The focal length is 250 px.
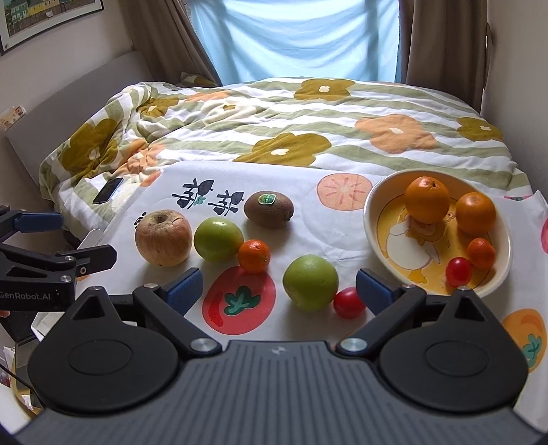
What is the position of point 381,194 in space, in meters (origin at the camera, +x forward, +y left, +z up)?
(0.305, -0.133, 0.020)

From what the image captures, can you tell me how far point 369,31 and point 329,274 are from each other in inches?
60.12

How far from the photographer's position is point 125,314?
0.07 meters

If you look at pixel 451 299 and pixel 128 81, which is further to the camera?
pixel 128 81

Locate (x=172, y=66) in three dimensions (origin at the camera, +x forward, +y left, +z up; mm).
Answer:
(1502, 742, 1028)

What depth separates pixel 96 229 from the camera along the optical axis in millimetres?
318

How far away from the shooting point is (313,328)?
22.6cm

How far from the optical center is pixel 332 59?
1.33 metres

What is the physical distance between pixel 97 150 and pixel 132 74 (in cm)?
77.6

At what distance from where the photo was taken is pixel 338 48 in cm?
127.8

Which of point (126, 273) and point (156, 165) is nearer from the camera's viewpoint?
point (126, 273)

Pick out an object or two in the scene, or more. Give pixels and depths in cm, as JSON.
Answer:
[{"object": "green apple", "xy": [310, 282], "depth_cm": 21.7}, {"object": "cherry tomato", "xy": [349, 302], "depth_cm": 21.7}, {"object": "bowl", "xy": [373, 219], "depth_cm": 28.4}, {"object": "kiwi", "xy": [269, 210], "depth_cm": 30.1}]

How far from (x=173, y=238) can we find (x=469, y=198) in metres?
0.35

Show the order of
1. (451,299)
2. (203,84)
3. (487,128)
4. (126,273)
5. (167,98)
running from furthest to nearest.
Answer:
(203,84), (167,98), (487,128), (126,273), (451,299)

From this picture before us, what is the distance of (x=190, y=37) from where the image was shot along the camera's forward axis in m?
1.32

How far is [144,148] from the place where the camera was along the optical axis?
983 mm

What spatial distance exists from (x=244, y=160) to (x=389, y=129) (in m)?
0.50

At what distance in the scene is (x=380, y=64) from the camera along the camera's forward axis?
1278 mm
